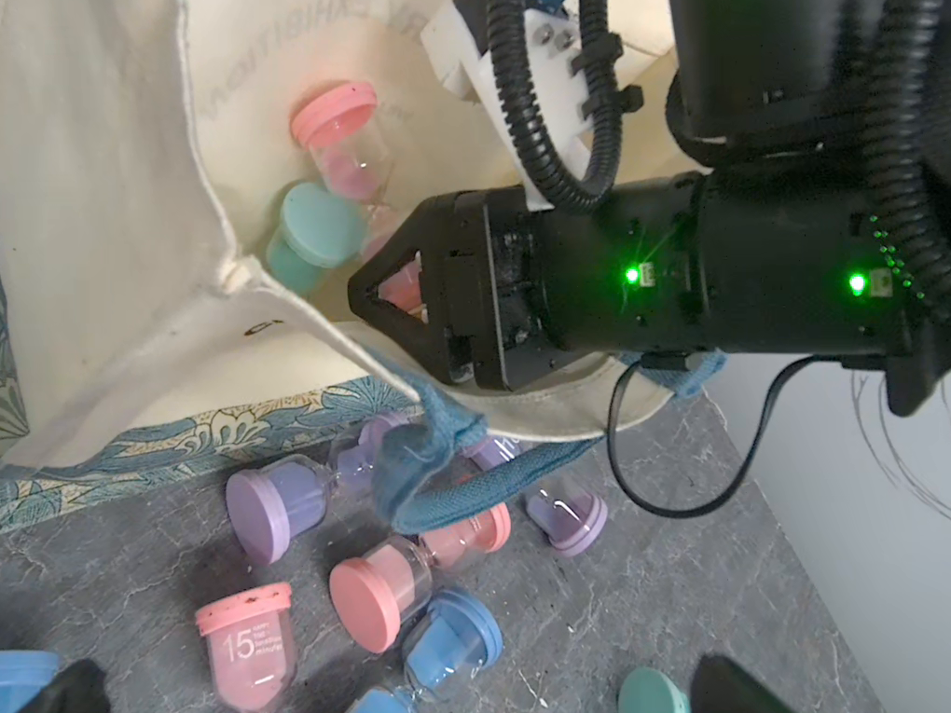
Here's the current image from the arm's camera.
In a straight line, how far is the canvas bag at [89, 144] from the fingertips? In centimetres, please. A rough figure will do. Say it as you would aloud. Fourteen centimetres
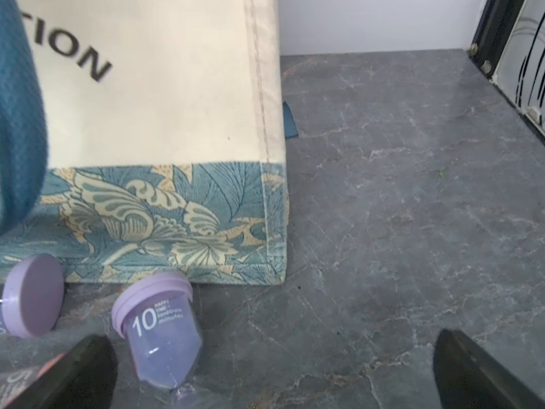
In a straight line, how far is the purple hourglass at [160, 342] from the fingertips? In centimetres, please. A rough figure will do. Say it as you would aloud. Ten centimetres
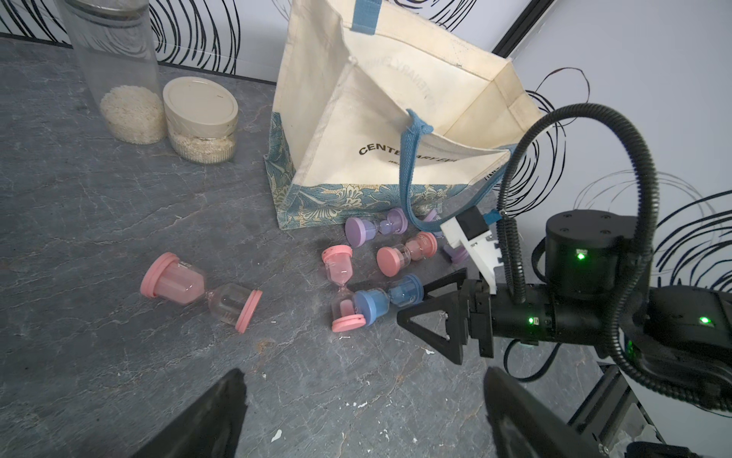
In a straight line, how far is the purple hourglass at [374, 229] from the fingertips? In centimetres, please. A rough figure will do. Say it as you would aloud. Thirty-one centimetres
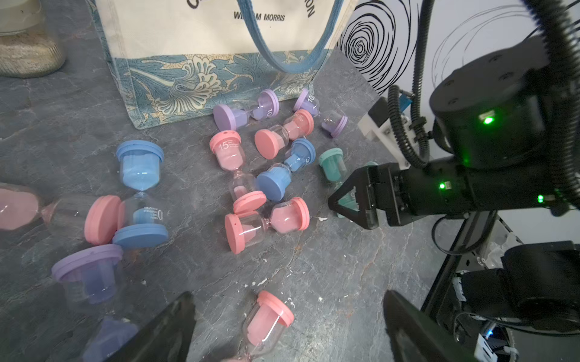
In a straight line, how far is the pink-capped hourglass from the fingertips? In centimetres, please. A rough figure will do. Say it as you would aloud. Thirteen centimetres
